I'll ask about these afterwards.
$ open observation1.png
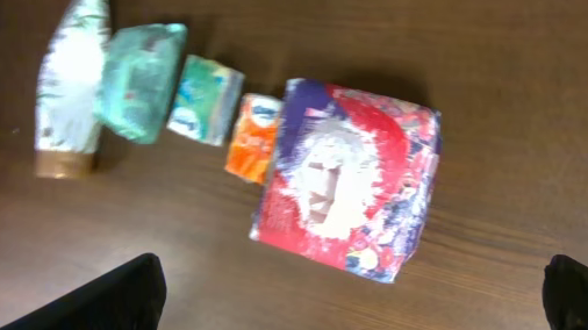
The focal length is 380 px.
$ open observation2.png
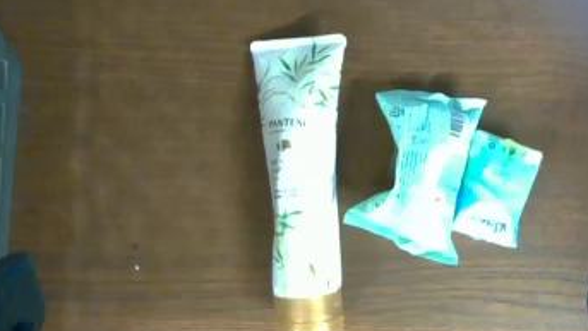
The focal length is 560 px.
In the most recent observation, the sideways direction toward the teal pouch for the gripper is right.
